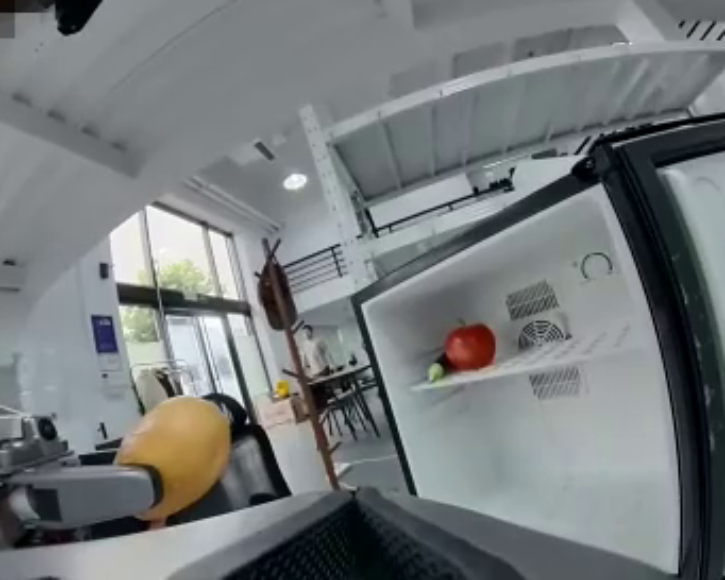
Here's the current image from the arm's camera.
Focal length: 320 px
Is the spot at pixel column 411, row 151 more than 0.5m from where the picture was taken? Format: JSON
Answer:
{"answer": true}
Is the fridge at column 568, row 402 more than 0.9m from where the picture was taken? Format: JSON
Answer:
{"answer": false}
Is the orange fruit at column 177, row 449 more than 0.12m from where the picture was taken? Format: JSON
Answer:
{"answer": true}
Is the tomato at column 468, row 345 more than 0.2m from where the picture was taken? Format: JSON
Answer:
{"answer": true}
